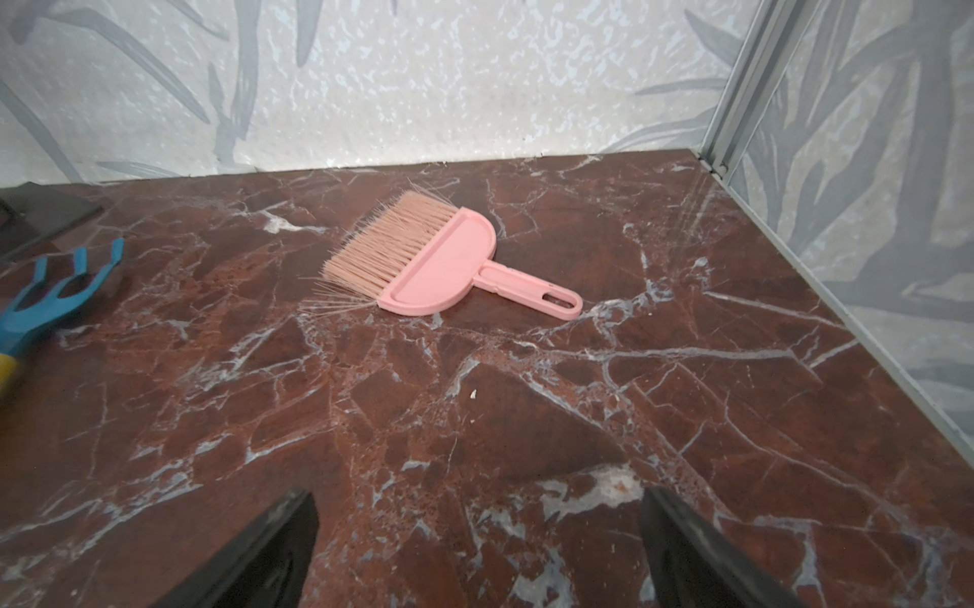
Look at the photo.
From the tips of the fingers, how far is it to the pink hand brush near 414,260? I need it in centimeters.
20.2 cm

